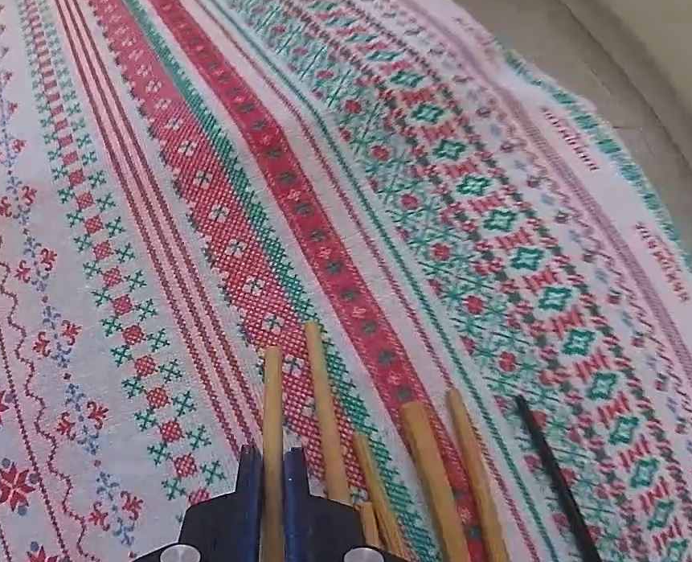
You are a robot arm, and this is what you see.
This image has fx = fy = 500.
Out of pixel <328, 98> and pixel <562, 515>, which one is the farther away?
Pixel <328, 98>.
How far into the scene is pixel <100, 222>, counting from the camera?
About 14.9 centimeters.
am i right that pixel <546, 108> is further from camera than pixel <382, 379>
Write 1 for yes and 0 for no.
1
